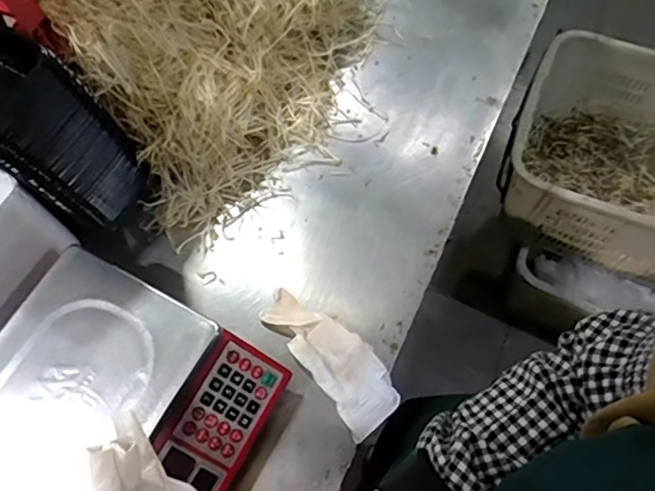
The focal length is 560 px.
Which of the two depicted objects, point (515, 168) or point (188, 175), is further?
point (515, 168)

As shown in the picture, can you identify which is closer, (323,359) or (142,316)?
(142,316)

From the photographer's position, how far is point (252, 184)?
0.842 meters

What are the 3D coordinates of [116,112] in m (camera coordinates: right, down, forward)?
(-0.280, -0.177, 0.744)

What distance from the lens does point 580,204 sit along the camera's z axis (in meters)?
1.133

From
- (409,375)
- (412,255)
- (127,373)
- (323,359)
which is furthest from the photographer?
(409,375)

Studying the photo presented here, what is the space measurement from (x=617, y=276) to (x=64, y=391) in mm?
1265

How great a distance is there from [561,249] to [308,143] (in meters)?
0.776

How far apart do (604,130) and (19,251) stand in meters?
1.399

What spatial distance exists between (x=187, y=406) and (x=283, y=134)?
1.452 ft

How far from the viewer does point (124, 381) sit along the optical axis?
61.2 cm

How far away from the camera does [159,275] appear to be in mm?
791

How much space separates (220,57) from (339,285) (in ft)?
1.240

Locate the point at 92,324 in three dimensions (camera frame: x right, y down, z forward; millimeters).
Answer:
(-267, 90, 636)

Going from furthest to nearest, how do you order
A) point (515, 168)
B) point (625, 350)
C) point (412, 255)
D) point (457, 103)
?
point (515, 168), point (457, 103), point (412, 255), point (625, 350)

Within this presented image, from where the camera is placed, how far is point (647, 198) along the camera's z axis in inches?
55.55

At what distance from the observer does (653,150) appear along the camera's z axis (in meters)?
1.463

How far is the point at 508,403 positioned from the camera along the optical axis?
1.326 ft

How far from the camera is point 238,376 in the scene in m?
0.660

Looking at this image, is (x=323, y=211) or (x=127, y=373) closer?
(x=127, y=373)

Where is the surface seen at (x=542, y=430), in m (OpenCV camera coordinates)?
(0.147, 0.126, 0.382)

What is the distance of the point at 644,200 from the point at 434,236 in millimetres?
885

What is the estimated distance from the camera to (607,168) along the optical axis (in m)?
1.453
